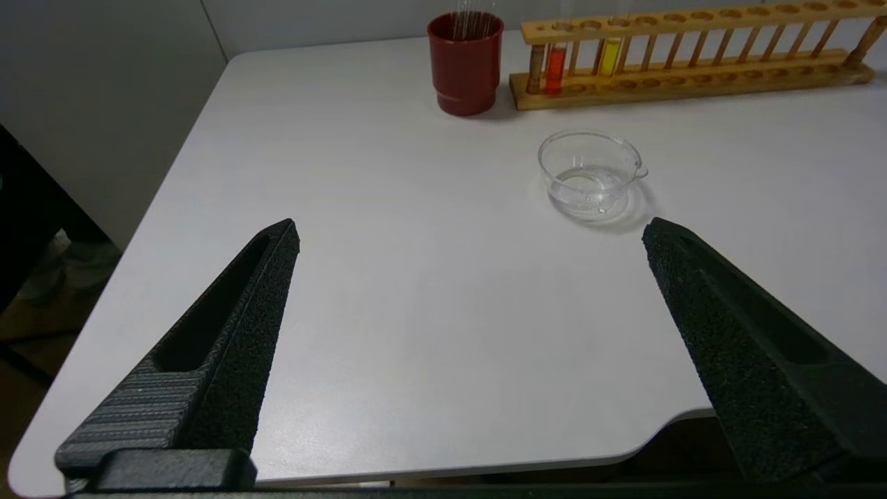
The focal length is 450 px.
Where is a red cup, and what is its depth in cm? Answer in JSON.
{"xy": [466, 57], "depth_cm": 46.1}
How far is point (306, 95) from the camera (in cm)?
56.3
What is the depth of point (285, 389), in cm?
30.5
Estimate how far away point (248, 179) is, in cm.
46.2
